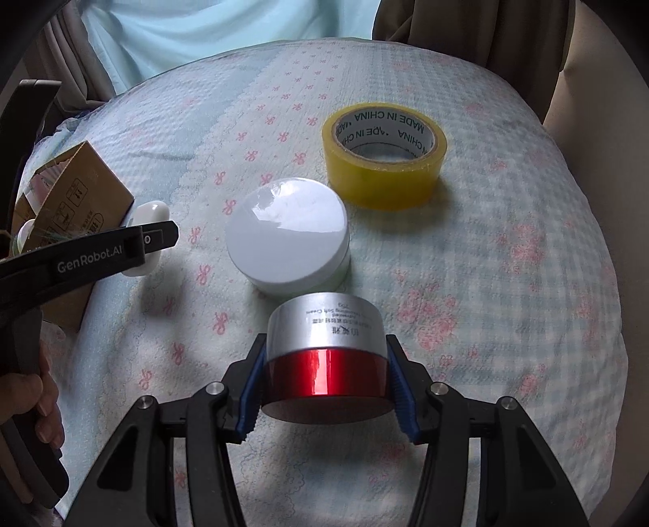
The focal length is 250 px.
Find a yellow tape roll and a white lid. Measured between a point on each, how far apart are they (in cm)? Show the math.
Yellow tape roll: at (364, 136), depth ≈ 19.3 cm
White lid: at (287, 235), depth ≈ 12.5 cm
Offset across the image ≈ 11.7 cm
Depth offset = 19.3 - 12.5 = 6.8 cm
Total distance = √(offset across the image² + depth offset²) = √(11.7² + 6.8²) = 13.5 cm
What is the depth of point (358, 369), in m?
0.08
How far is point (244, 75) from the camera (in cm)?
30.1
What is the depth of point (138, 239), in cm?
8.6
